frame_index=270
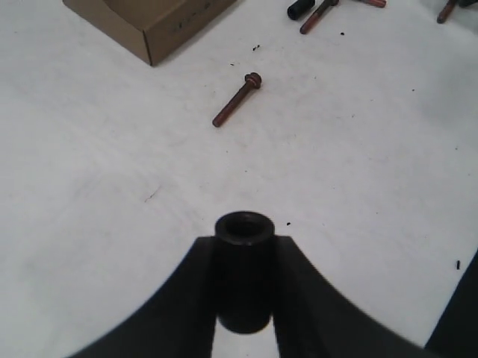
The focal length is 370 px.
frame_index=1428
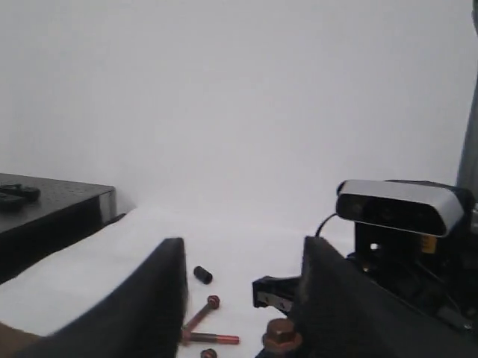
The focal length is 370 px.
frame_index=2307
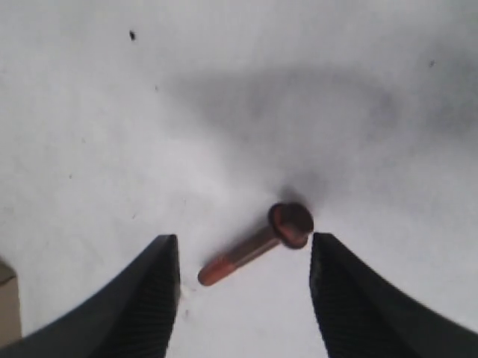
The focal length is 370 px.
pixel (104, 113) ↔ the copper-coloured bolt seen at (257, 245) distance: 9.6 cm
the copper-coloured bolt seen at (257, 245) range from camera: 16.7 cm
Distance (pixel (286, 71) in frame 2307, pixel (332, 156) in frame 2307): 3.7 cm
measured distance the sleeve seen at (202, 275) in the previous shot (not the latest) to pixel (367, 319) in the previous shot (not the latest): 55.8 cm
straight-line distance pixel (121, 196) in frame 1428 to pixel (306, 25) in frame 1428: 61.7 cm
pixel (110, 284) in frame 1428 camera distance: 58.3 cm
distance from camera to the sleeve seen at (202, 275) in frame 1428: 60.1 cm
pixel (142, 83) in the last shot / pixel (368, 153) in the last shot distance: 9.9 cm
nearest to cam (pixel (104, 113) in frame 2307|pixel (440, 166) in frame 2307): pixel (440, 166) in frame 2307
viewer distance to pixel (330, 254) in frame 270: 32.8 cm
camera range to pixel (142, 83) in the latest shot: 16.3 cm
